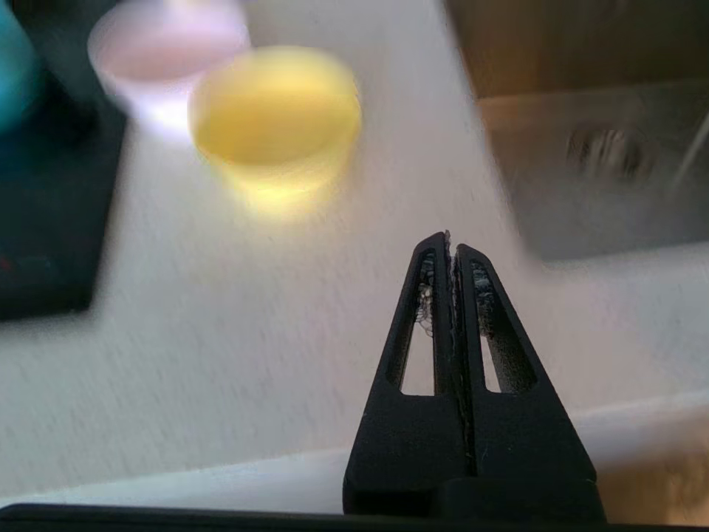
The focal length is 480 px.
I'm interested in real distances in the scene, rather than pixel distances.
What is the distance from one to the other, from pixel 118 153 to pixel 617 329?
0.394 meters

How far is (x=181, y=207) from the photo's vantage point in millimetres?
370

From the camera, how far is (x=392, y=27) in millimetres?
475

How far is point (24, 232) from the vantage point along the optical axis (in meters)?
0.365

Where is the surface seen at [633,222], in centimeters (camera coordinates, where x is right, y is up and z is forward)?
(35.8, 5.7, 58.0)

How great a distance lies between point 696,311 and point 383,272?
0.206 meters

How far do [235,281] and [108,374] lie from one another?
93 mm

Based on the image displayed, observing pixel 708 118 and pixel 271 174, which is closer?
pixel 271 174

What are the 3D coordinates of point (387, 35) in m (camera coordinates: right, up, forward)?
(0.034, 0.225, 0.468)

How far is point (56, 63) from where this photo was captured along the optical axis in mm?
463

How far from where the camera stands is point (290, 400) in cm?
28.5

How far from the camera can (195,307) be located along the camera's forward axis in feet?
1.064

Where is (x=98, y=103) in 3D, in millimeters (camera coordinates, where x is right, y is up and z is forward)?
(-218, 140, 433)

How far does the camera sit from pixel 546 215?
600 millimetres

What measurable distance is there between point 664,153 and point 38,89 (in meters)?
0.736

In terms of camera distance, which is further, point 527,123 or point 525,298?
point 527,123

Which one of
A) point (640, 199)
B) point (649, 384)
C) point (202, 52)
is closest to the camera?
point (649, 384)

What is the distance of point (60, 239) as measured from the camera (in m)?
0.359

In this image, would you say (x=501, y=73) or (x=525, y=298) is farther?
(x=501, y=73)

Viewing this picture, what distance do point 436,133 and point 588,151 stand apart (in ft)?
1.218

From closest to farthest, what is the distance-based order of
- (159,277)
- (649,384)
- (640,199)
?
(649,384), (159,277), (640,199)

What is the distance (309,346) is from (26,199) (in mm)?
253

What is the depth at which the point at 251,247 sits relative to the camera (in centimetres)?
34.6
